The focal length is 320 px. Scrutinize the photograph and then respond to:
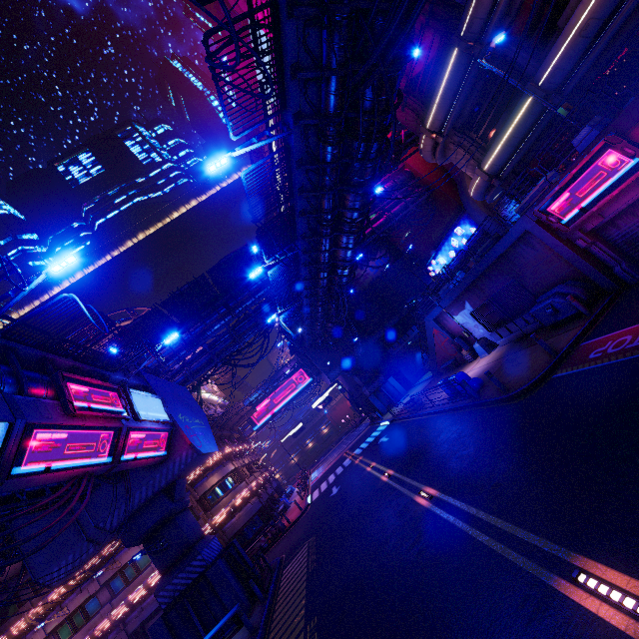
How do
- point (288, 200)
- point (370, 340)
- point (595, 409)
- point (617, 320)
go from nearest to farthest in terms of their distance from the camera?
point (595, 409) < point (617, 320) < point (288, 200) < point (370, 340)

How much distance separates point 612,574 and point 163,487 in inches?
749

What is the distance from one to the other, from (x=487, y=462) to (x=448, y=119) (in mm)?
19673

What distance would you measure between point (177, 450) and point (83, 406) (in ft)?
25.5

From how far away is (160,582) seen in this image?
16.3 m

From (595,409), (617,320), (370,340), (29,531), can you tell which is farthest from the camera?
(370,340)

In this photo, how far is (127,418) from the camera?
13.1 m

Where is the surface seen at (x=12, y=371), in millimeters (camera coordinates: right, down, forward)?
(-9369, 1600, 9750)

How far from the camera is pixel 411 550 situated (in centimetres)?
909

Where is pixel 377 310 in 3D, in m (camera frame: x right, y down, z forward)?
(7.83, -1.27, 42.81)

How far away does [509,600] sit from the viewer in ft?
17.7

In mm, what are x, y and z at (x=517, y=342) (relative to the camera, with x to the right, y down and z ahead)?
(11156, 1321, 17984)

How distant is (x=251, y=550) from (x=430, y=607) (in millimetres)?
24718

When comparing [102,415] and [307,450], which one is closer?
[102,415]

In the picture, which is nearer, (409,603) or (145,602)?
(409,603)

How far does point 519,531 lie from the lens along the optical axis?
6.51 meters

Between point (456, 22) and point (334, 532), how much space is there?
26.7 metres

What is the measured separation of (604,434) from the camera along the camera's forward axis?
6918 millimetres

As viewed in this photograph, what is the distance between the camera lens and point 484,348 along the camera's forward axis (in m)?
21.3

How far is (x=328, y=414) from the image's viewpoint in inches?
3088

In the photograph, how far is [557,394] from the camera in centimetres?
998

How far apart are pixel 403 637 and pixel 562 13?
22691 millimetres

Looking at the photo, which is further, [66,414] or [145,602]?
[145,602]
